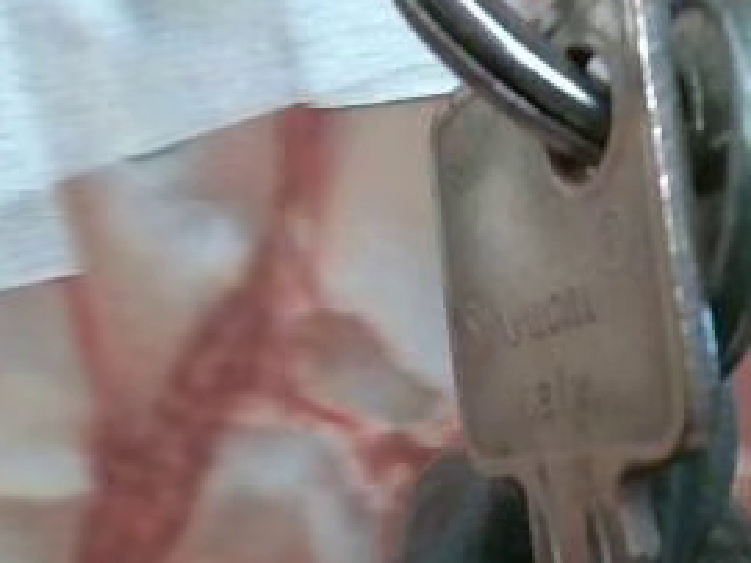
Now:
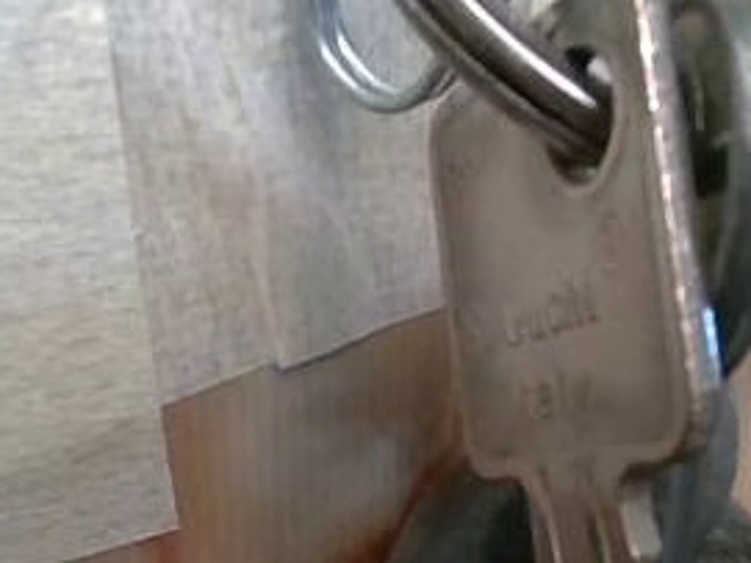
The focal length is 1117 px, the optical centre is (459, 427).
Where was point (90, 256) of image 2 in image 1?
out of view
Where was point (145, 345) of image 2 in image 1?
[38, 140]
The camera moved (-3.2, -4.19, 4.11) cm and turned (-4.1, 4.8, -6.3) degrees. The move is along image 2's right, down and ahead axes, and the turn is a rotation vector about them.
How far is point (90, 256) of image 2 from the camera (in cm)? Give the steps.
In image 1: out of view, so can't triangulate
Depth by eye ≈ 7.5 cm
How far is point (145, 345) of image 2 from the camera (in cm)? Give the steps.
In image 1: (38, 140)
Lens distortion: small
With the camera's turn undone = (38, 140) rotated by (4.1, -4.8, 6.3) degrees = (-43, -12)
Parallax in y = -12 - 345 = -357 px
Pixels from centre = -12 - 427 = -439 px
Depth = (focal length · move down - pixels from centre · move ahead) / parallax = (1117 · (-4.19) - (-439) · 4.11) / (-357) = (-4680.23 - (-1804.29)) / (-357) = -2875.94 / (-357) = 8.1 cm
